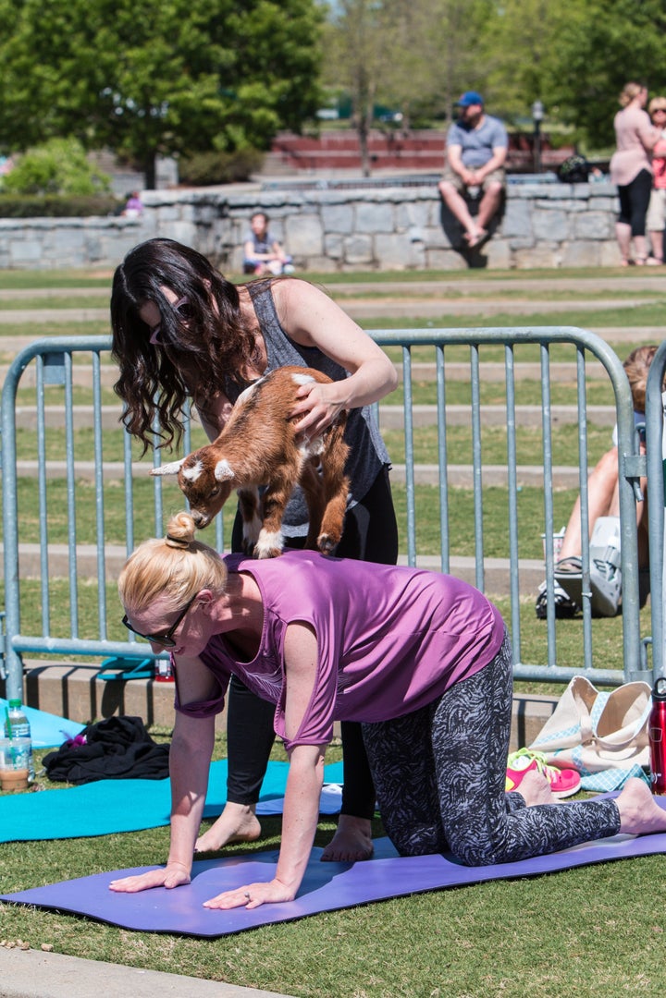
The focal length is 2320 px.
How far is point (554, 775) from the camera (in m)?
7.925
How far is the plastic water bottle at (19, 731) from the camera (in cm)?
852.0
